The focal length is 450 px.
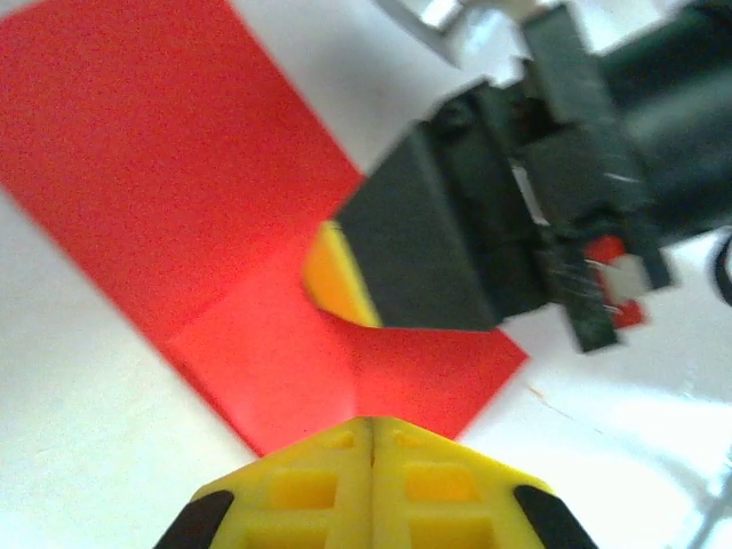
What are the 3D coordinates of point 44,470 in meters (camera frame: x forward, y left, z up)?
(0.131, 0.095, -0.058)

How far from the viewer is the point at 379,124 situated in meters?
0.183

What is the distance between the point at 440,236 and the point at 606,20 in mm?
209

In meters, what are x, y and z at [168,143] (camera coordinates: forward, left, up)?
(0.152, 0.067, 0.044)

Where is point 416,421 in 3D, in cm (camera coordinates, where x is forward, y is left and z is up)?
(17.8, -2.0, -5.8)

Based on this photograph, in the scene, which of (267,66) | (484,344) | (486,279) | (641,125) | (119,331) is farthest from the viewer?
(484,344)

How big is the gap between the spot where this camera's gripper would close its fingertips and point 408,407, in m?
0.087

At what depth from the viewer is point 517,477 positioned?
66mm

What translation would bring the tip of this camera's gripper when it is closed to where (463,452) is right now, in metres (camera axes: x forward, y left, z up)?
(-0.019, -0.015, 0.005)

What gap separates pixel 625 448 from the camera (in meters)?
0.220

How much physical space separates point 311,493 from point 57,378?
104mm

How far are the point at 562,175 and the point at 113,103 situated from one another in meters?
0.140

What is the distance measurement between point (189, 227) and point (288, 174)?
0.040 metres

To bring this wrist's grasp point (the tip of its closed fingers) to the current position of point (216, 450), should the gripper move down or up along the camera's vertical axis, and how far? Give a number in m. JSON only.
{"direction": "down", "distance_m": 0.024}

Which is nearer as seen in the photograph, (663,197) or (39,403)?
(663,197)

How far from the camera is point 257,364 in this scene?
0.514ft

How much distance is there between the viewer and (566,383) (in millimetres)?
209

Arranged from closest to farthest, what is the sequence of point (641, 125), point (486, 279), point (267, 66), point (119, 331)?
point (641, 125) → point (486, 279) → point (119, 331) → point (267, 66)

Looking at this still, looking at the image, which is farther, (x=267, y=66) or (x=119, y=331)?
(x=267, y=66)

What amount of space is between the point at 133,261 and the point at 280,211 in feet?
0.171

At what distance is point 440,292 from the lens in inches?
4.79

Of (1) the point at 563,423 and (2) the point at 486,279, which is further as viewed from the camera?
(1) the point at 563,423

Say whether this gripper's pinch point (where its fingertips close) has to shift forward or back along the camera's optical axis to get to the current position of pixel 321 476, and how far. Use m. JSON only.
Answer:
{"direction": "back", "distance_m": 0.022}

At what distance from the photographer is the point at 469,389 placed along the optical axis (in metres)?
0.188

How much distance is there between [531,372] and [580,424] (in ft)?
0.127

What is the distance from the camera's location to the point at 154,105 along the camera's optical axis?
0.496 feet

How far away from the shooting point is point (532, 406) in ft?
0.656
